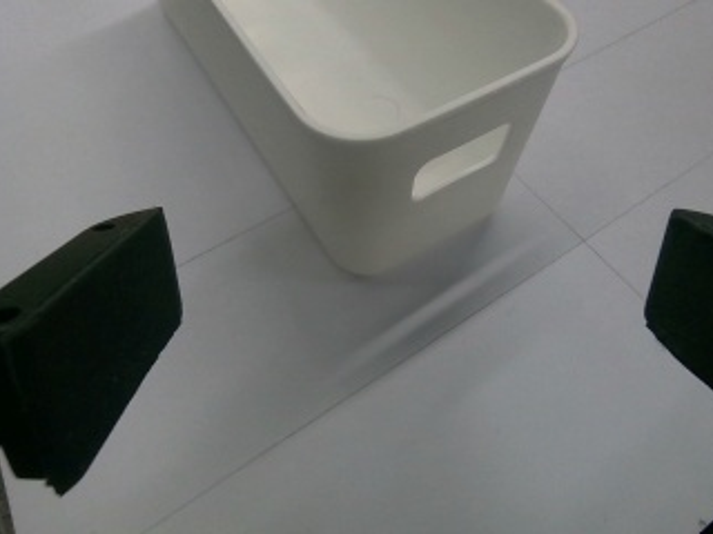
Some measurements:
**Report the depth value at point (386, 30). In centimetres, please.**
about 26 cm

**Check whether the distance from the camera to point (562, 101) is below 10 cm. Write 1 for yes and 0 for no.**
0

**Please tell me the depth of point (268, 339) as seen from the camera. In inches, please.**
about 8 in

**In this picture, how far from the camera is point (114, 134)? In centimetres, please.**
about 27 cm

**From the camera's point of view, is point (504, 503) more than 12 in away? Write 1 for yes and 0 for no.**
0

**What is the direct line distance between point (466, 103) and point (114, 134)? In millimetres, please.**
about 209 mm

